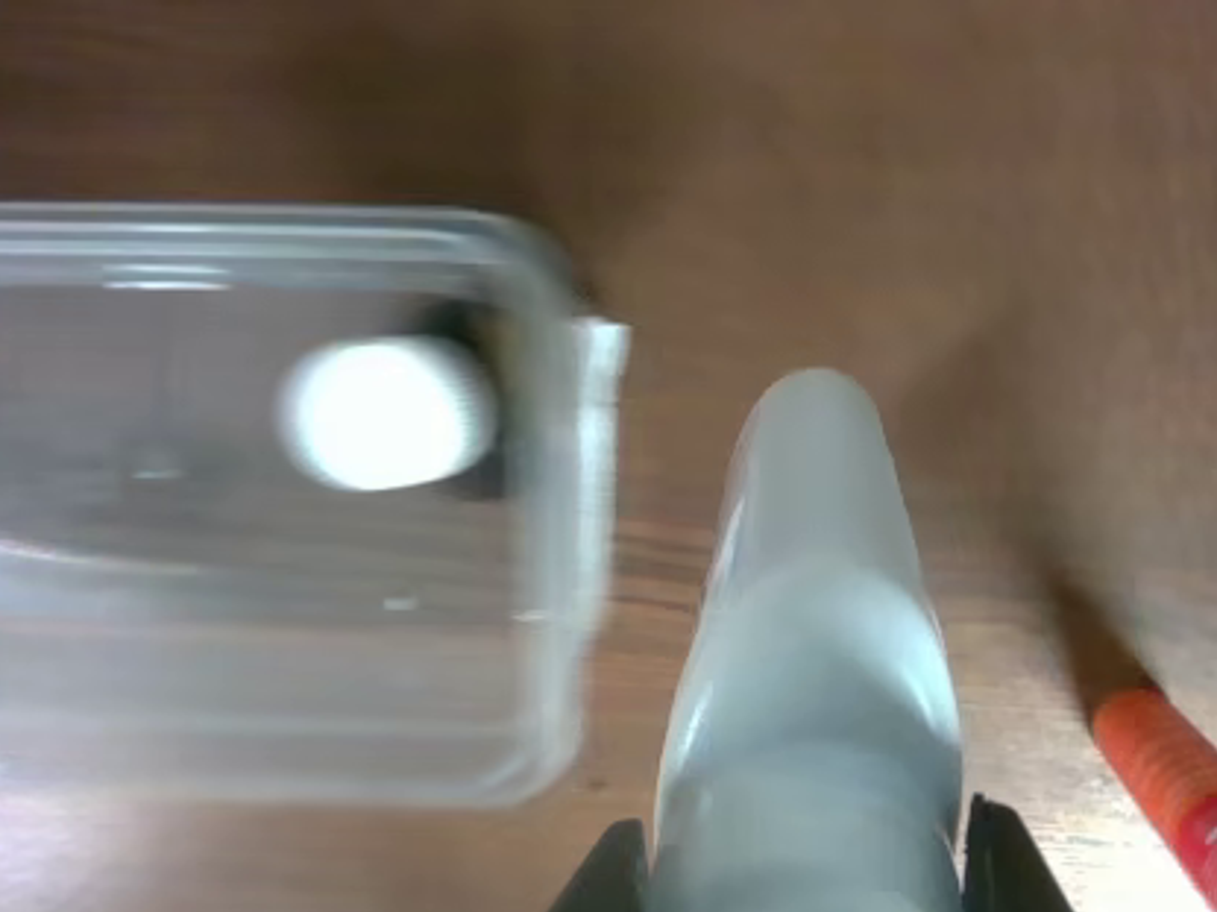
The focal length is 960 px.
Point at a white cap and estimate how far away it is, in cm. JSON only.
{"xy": [385, 400], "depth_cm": 18.6}
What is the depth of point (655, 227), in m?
0.290
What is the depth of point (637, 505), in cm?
30.7
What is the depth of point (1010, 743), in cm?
31.6
